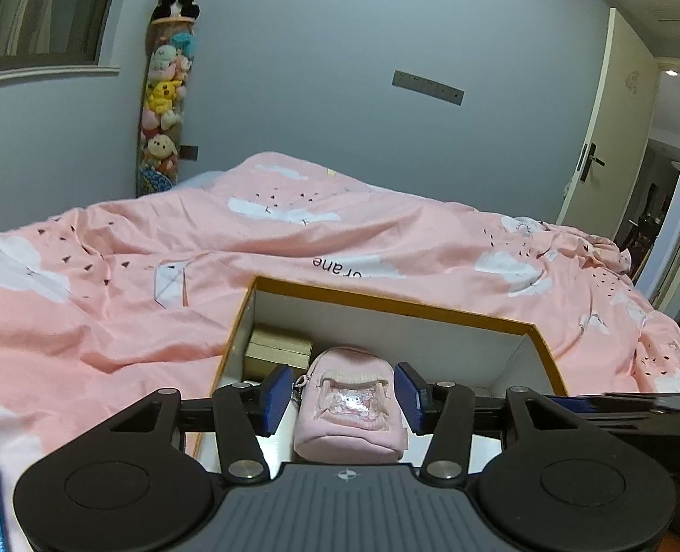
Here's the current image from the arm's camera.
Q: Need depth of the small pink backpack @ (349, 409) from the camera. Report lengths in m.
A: 0.273
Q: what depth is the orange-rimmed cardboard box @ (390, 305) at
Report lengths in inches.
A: 12.5
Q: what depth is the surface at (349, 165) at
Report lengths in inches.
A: 76.0
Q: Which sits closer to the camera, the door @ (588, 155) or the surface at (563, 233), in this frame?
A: surface at (563, 233)
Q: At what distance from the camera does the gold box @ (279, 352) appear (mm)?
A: 306
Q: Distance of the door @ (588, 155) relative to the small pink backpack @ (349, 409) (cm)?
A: 213.3
